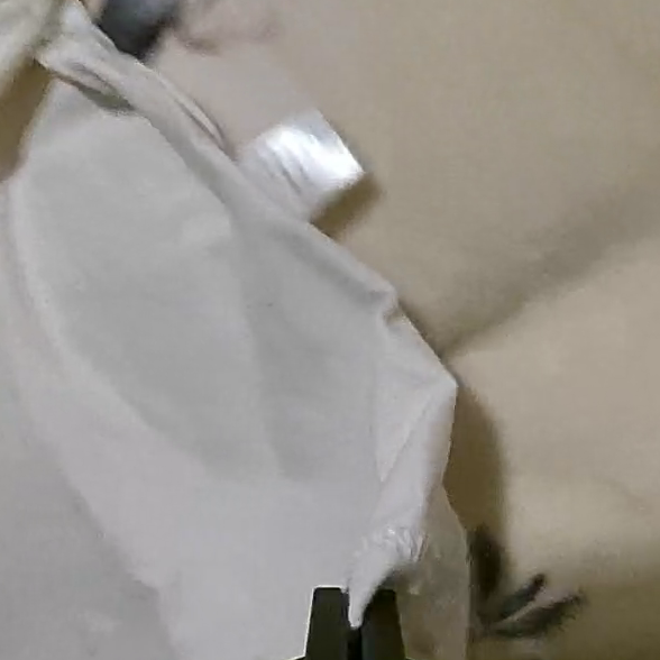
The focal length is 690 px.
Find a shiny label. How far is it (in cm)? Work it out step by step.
Pixel: (302, 158)
Edge pixels: (277, 189), (338, 133)
Span in pixels = √((338 - 277)² + (189 - 133)²) = 83 px
Physical span ≈ 2.4 cm
Distance = focal length × physical span / span in pixels = 690 × 2.4 / 83 = 20.0 cm
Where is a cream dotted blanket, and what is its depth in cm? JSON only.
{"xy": [639, 231], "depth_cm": 16.0}
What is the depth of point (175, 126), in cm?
19.6
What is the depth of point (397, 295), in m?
0.19
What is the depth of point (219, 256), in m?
0.20
